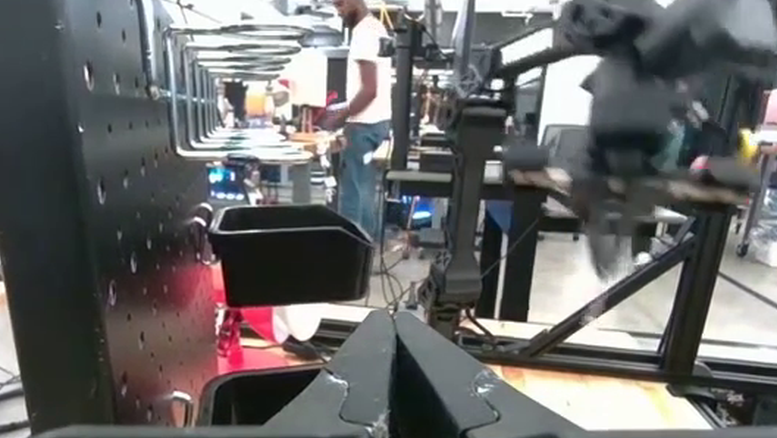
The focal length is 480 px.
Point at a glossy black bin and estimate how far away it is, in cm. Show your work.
Position in the image: (293, 250)
Endpoints: (220, 257), (372, 251)
Size in the image = √((372 - 220)² + (257 - 251)²) = 152 px
Actual size ≈ 11.1 cm
Distance from the camera = focal length · actual size / size in the image = 480 · 11.1 / 152 = 35.1 cm
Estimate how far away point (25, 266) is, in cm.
18.3
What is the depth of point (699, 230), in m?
0.684
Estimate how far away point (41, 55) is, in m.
0.167
